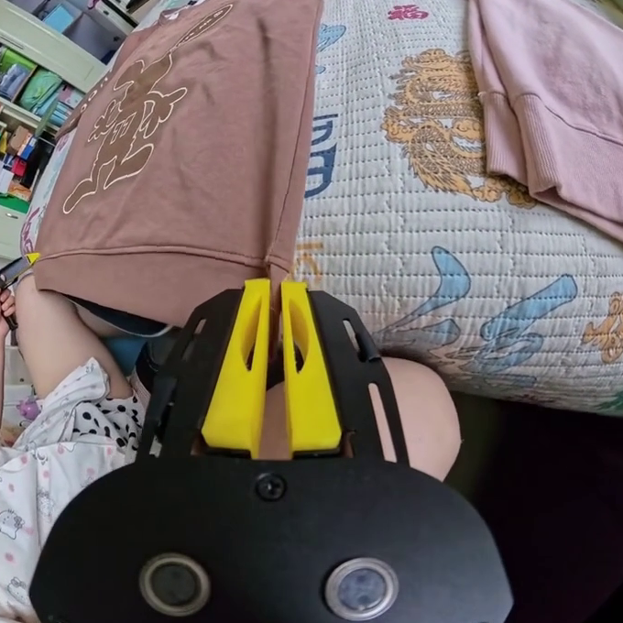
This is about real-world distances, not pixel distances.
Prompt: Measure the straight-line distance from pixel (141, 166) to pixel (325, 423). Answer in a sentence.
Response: It comes to 14.3 inches.

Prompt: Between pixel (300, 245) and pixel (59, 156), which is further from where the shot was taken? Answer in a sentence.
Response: Pixel (59, 156) sits farther back.

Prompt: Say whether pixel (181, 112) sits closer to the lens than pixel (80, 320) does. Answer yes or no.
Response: Yes

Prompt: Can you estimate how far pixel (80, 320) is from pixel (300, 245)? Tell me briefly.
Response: 23.8 inches or so.

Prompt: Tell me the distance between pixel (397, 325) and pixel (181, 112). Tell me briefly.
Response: Close to 13.9 inches.

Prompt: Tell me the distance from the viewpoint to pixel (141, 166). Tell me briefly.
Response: Around 10.1 inches.

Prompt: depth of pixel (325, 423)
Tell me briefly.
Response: 2.6 inches, roughly.

